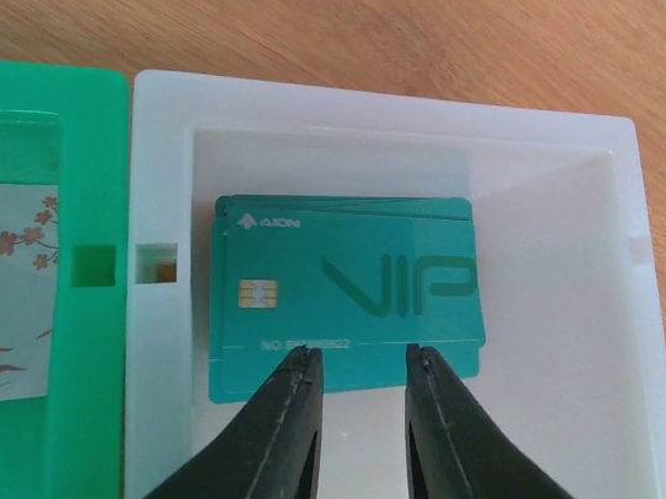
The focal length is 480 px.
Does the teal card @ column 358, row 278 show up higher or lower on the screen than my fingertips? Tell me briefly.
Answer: The teal card @ column 358, row 278 is higher in the image.
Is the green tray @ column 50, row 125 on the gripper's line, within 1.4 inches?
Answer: Nope
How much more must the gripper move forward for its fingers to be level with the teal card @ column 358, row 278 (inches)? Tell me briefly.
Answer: I'd say 2.2 inches.
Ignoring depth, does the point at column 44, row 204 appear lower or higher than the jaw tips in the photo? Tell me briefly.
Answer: The point at column 44, row 204 is higher in the photo.
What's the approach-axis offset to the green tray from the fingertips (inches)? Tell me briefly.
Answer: 0.4 inches in the pointing direction.
